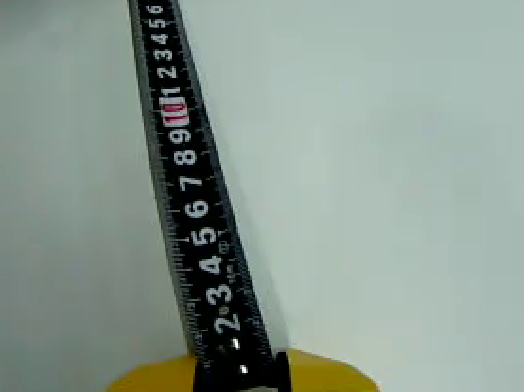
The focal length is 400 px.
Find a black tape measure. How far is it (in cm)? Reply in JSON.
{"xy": [222, 315], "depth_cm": 11.3}
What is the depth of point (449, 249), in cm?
13.5
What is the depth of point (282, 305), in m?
0.131
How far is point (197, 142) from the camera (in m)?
0.137
